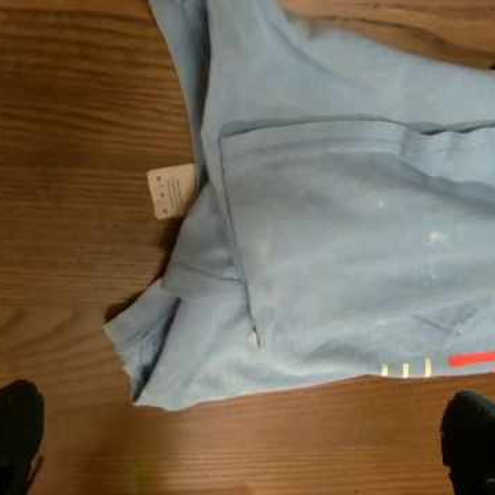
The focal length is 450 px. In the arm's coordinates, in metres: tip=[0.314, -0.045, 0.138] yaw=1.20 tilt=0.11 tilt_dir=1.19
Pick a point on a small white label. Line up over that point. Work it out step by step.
Small white label: pixel (172, 179)
Going straight down, the gripper lands at: (214, 200)
Gap right in the image ~ -0.020 m
Gap up in the image ~ 0.005 m
Image right, in the arm's axes = (cos(yaw), sin(yaw)) = (cos(1.20), sin(1.20)) = (0.362, 0.932)
Image up, in the arm's axes = (-sin(yaw), cos(yaw)) = (-0.932, 0.362)
Move = gap right * image right + gap up * image up = -0.020 * (0.362, 0.932) + 0.005 * (-0.932, 0.362) = (-0.012, -0.017) m
Target = tip + move = (0.314, -0.045) + (-0.012, -0.017) = (0.302, -0.062) m
Length of the move = sqrt((-0.012)**2 + (-0.017)**2) = 0.021 m
Lined up already (within 0.02 m)? 0.021 >= 0.02, so no
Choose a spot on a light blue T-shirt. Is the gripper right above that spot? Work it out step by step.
Light blue T-shirt: pixel (387, 249)
Going straight down, the gripper lands at: (214, 200)
Gap right in the image ~ 0.088 m
Gap up in the image ~ -0.029 m
Image right, in the arm's axes = (cos(yaw), sin(yaw)) = (cos(1.20), sin(1.20)) = (0.362, 0.932)
Image up, in the arm's axes = (-sin(yaw), cos(yaw)) = (-0.932, 0.362)
Move = gap right * image right + gap up * image up = 0.088 * (0.362, 0.932) + (-0.029) * (-0.932, 0.362) = (0.059, 0.072) m
Target = tip + move = (0.314, -0.045) + (0.059, 0.072) = (0.373, 0.027) m
Length of the move = sqrt(0.059**2 + 0.072**2) = 0.093 m
Lined up (within 0.02 m)? 0.093 >= 0.02, so no
